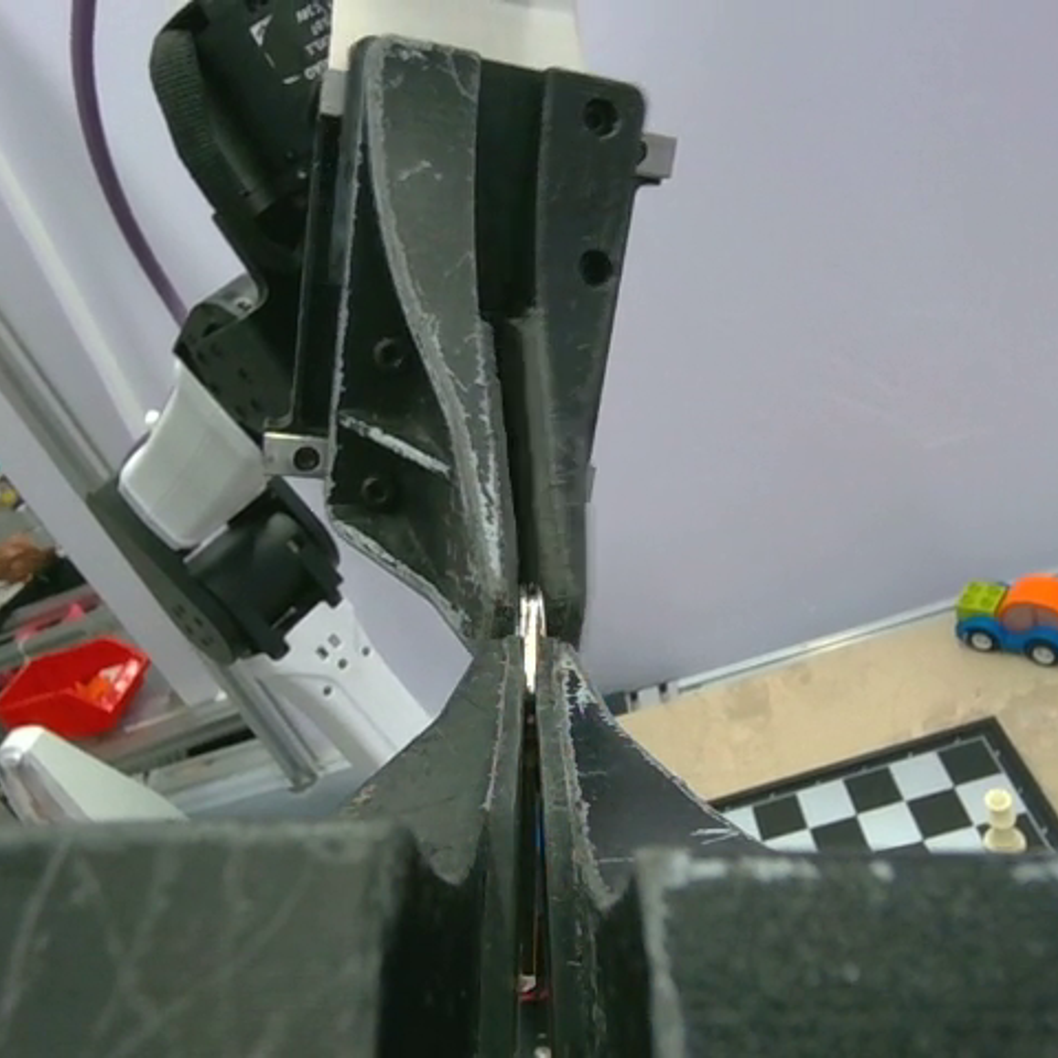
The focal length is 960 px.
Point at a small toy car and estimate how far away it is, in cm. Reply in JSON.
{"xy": [1032, 616], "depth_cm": 75.5}
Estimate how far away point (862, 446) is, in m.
0.831
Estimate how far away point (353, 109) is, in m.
0.189
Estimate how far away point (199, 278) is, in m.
0.709
